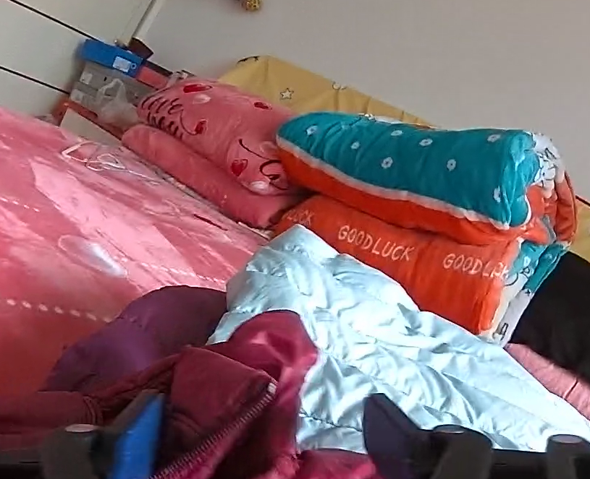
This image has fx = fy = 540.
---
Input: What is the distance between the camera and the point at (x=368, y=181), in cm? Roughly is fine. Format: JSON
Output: {"answer_cm": 109}
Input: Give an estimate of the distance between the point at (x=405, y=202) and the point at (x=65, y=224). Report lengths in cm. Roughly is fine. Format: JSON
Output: {"answer_cm": 66}
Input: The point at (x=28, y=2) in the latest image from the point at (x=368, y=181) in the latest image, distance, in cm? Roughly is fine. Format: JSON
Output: {"answer_cm": 170}
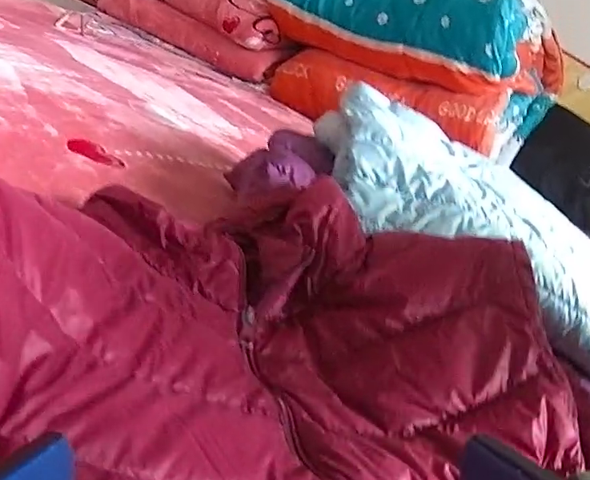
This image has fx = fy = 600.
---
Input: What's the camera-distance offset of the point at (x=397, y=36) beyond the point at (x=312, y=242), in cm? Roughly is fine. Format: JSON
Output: {"answer_cm": 85}
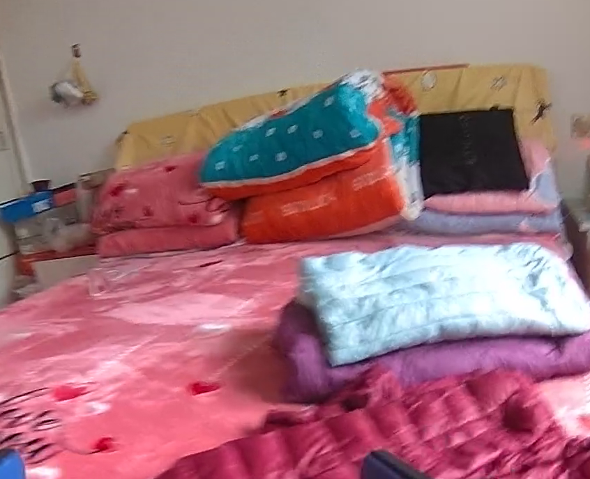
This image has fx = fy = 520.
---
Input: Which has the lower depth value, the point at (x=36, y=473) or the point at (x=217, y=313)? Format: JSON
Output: {"answer": "point at (x=36, y=473)"}
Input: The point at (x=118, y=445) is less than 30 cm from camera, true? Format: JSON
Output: {"answer": false}
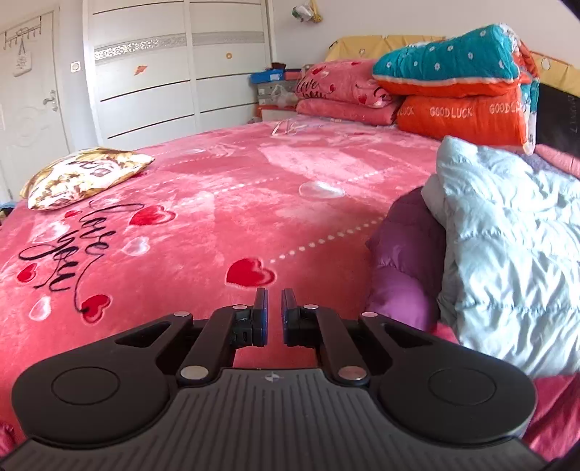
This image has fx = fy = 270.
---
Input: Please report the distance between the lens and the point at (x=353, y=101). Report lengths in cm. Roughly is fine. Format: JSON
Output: {"answer_cm": 103}
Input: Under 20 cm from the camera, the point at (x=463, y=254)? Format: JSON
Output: {"answer": true}
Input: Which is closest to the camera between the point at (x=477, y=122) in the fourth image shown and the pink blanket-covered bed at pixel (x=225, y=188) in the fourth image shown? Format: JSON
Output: {"answer": "pink blanket-covered bed at pixel (x=225, y=188) in the fourth image shown"}
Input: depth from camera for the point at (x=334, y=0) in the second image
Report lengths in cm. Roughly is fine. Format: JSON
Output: {"answer_cm": 131}
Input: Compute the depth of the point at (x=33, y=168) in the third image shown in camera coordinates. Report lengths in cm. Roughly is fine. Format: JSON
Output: {"answer_cm": 266}
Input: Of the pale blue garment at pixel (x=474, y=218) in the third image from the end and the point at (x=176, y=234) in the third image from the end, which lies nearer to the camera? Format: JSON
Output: {"answer": "point at (x=176, y=234) in the third image from the end"}
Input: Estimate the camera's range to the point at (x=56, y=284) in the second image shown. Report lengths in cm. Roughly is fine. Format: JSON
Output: {"answer_cm": 22}
